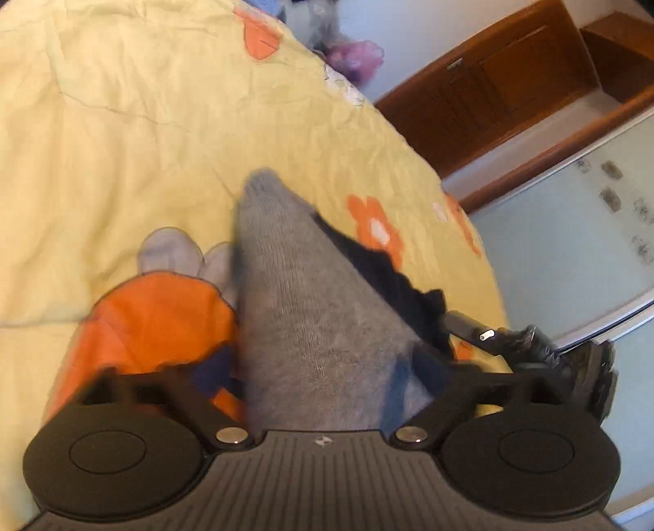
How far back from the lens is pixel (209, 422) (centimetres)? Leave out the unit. 6.4
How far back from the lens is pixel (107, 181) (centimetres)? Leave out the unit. 12.7
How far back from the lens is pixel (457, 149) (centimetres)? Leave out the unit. 226.4
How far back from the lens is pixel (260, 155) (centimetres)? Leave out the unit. 24.0
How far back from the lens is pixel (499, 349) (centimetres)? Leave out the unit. 19.6
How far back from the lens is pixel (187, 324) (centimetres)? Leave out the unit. 13.7
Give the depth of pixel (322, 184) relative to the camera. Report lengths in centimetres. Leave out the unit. 29.5
